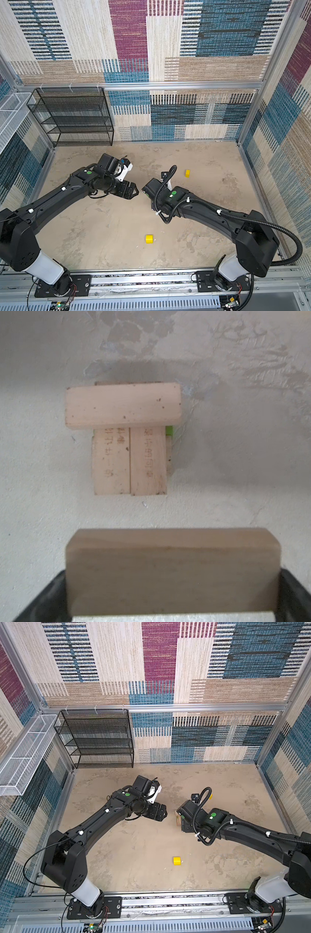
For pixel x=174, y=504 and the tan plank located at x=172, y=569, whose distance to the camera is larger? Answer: pixel x=174, y=504
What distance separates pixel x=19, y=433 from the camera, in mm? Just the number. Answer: 224
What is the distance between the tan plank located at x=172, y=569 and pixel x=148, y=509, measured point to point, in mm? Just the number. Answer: 127
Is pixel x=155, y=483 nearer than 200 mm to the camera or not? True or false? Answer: true
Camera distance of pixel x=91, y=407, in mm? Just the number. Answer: 161
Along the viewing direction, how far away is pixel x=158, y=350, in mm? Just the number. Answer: 221
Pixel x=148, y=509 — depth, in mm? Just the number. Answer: 215
